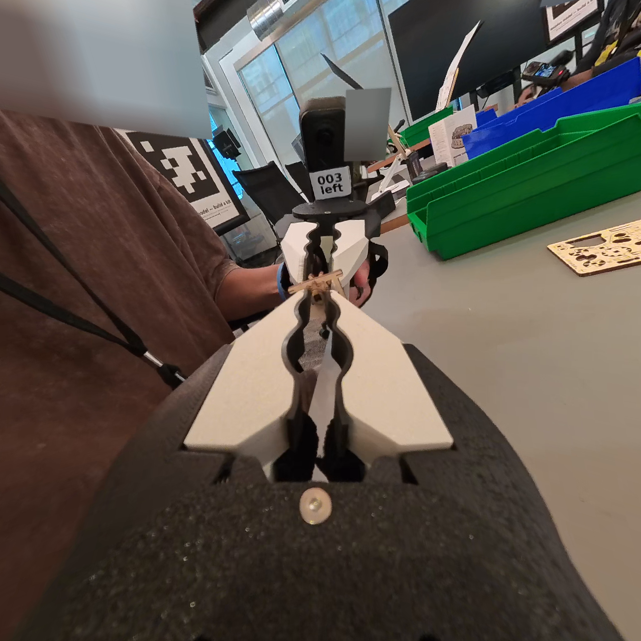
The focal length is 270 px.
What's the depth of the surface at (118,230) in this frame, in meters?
0.264
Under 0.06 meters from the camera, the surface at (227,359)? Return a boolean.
false
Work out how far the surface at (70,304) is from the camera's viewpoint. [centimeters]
20.6
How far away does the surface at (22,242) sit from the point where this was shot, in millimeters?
191
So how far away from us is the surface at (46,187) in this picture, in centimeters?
21.4
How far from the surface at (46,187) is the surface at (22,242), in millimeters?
57
